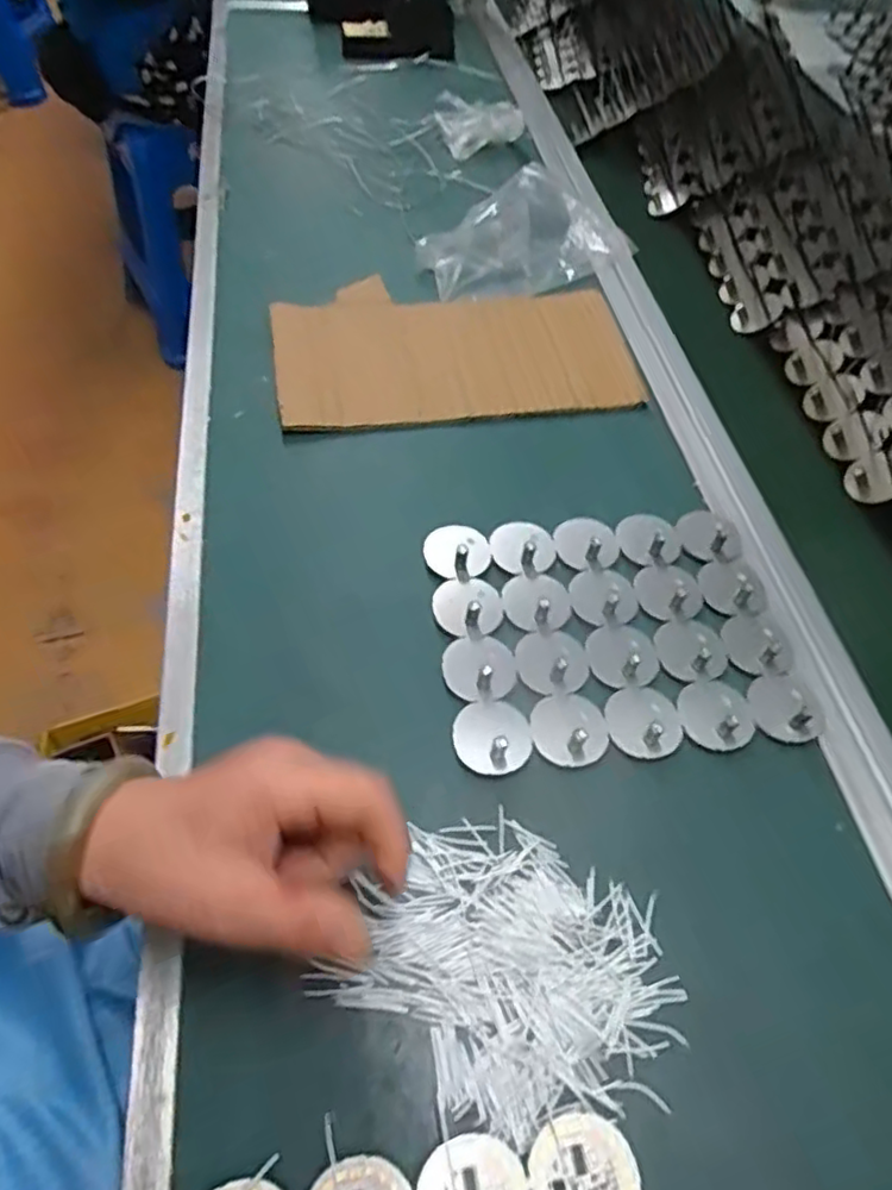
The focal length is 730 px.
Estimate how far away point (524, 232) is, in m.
0.67
